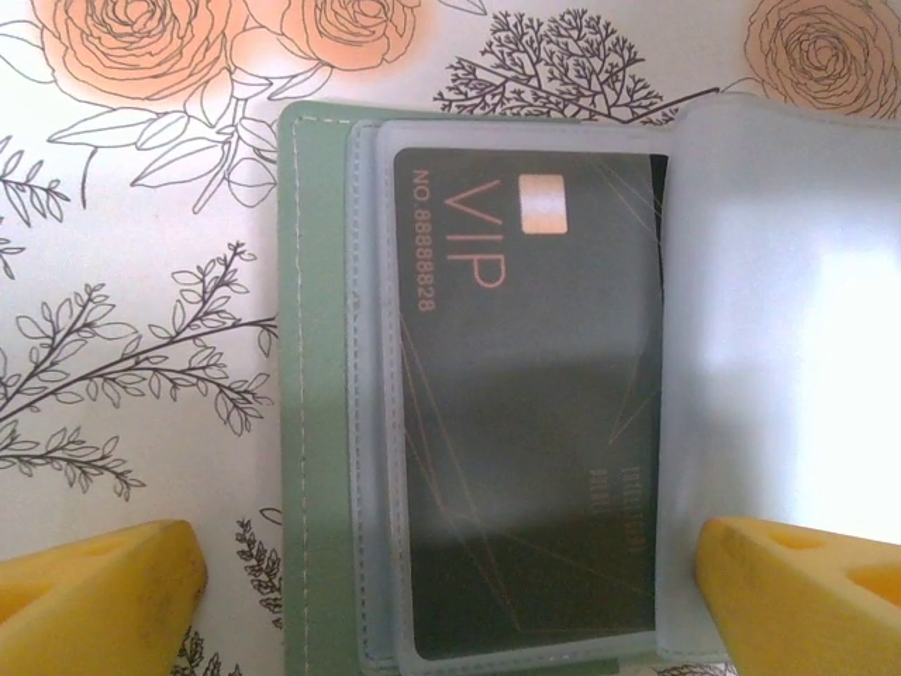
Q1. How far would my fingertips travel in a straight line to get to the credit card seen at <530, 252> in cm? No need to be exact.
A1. 5

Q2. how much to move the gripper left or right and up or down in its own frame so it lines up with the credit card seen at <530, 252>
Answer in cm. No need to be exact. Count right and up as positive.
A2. 1, 4

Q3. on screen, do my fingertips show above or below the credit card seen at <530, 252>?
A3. below

